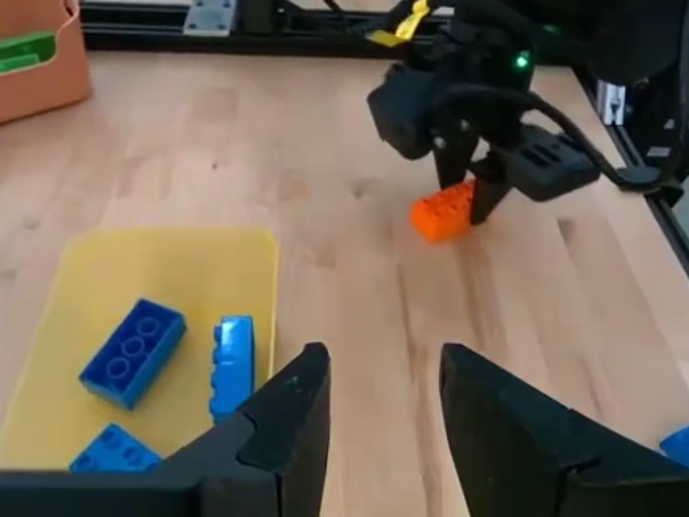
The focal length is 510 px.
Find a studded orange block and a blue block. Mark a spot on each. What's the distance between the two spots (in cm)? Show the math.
Studded orange block: pixel (439, 211), depth ≈ 39.2 cm
Blue block: pixel (121, 372), depth ≈ 30.1 cm
Difference across the image ≈ 23.5 cm
Depth difference = 39.2 − 30.1 = 9.1 cm
Distance = √(difference across the image² + depth difference²) = √(23.5² + 9.1²) = 25.2 cm
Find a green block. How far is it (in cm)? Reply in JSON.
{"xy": [38, 44], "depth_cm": 49.8}
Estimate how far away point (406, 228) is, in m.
0.410
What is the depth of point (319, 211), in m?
0.418
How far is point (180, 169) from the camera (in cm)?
44.2
